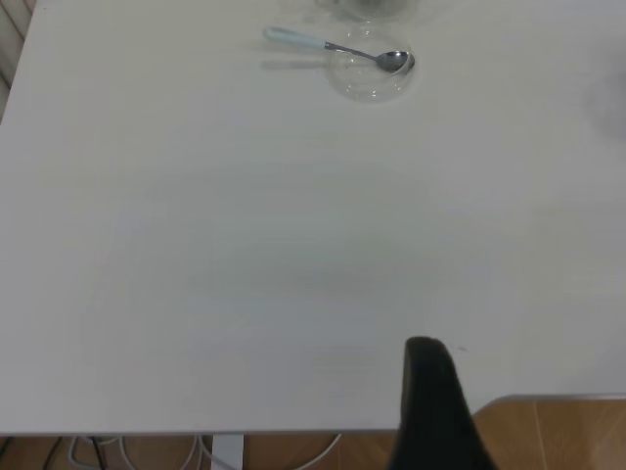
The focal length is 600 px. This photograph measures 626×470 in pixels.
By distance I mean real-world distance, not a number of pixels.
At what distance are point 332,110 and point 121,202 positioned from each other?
21.1 cm

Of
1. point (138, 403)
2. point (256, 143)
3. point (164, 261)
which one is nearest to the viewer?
point (138, 403)

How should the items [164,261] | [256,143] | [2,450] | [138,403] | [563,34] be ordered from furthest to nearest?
[2,450] → [563,34] → [256,143] → [164,261] → [138,403]

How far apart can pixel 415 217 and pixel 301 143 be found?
0.127m

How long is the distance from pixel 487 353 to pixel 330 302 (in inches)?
5.06

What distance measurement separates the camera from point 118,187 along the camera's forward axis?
0.538 metres

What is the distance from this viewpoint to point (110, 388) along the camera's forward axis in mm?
460

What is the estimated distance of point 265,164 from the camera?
54.6cm

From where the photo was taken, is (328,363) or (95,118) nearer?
(328,363)

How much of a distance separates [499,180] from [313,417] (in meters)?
0.262

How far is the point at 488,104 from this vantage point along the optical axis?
0.571 metres

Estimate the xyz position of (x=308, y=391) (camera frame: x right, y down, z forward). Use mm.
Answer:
(-8, 113, 455)

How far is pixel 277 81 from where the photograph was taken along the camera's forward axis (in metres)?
0.587

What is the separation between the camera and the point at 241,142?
557 mm

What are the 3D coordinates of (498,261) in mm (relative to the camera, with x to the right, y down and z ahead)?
(148, 17, 498)

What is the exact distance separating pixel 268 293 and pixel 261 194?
0.311ft

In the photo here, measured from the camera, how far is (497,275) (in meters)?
0.493

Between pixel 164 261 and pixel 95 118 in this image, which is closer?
pixel 164 261

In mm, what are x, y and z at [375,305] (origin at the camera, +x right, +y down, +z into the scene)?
(45, 52, 484)

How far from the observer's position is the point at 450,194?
528 mm

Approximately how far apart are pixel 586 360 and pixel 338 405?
19.1 cm

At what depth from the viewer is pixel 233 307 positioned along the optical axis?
486 millimetres
